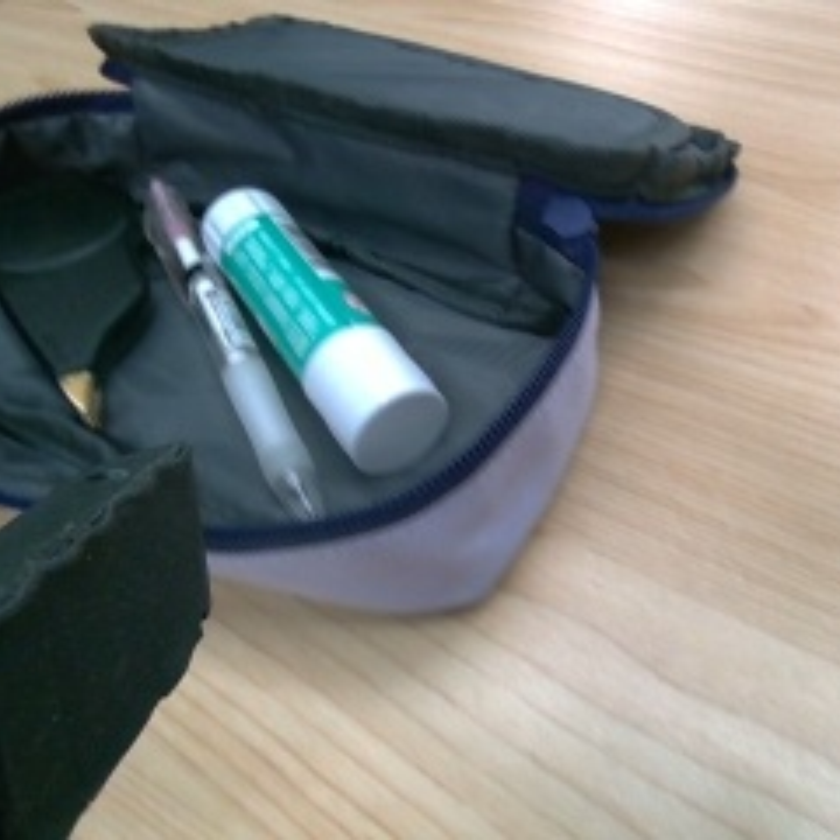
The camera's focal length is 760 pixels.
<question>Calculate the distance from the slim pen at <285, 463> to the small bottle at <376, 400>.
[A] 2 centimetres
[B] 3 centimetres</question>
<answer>B</answer>
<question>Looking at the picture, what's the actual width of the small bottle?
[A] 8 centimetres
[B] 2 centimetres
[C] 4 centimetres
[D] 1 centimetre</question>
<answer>B</answer>
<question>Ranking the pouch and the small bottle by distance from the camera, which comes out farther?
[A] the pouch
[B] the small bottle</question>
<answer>A</answer>
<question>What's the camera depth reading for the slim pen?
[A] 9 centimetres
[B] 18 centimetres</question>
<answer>B</answer>
